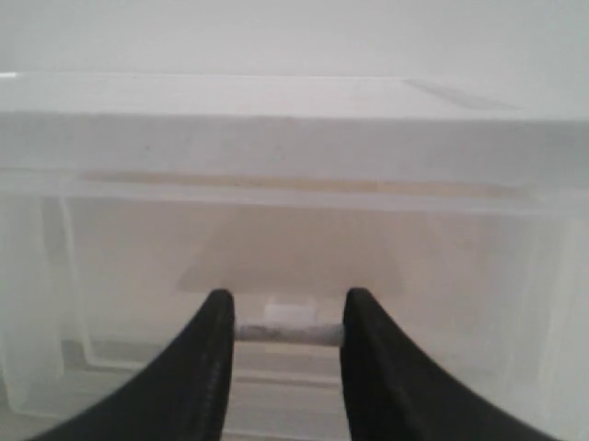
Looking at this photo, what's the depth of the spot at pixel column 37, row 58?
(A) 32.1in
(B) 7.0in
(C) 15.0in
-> C
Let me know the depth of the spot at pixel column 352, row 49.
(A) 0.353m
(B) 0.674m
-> A
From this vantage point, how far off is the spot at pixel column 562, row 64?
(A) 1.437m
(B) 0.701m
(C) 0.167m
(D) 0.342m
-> D
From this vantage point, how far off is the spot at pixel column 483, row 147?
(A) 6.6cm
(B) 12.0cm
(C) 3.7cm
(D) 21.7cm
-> B
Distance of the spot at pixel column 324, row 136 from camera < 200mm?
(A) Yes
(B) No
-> A
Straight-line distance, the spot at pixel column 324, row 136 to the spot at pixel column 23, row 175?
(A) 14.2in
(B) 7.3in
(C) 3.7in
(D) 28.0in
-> C
